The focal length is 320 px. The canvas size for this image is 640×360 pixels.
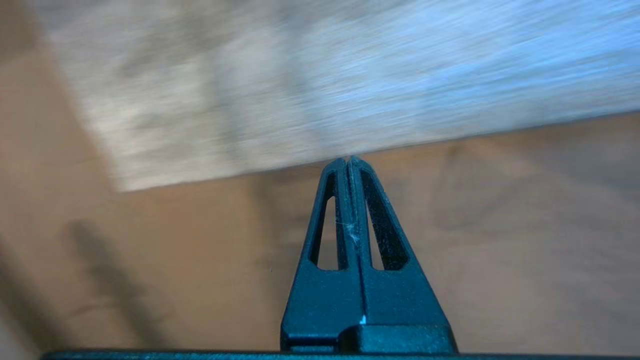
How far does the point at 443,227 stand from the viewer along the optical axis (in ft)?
1.011

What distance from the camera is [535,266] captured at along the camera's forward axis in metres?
0.293

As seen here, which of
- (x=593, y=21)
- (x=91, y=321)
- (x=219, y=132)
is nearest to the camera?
(x=593, y=21)

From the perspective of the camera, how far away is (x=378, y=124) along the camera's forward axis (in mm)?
279

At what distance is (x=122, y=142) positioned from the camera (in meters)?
0.393

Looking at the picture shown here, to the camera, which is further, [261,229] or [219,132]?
[261,229]

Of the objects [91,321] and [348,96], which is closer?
[348,96]

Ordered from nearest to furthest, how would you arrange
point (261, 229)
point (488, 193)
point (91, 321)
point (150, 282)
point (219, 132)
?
1. point (488, 193)
2. point (219, 132)
3. point (261, 229)
4. point (150, 282)
5. point (91, 321)

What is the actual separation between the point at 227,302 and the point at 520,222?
0.387m

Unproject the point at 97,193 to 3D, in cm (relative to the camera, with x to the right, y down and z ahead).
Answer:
(-32.1, 1.5, 45.9)

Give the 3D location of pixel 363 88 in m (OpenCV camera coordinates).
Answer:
(0.036, -0.079, 0.270)

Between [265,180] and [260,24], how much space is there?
0.509 ft

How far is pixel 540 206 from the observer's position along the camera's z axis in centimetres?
27.0

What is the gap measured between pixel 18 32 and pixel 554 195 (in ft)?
1.934

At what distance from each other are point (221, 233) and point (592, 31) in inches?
15.80

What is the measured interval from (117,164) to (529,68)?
0.456 m

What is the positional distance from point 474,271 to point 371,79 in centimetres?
21.1

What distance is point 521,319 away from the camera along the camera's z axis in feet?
1.052

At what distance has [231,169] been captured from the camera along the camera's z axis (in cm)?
35.5

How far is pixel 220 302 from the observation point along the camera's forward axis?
1.545 feet

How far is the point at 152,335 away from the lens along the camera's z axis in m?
0.578

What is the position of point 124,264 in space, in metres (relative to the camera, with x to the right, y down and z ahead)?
(-0.314, 0.130, 0.512)

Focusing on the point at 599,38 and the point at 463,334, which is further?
the point at 463,334
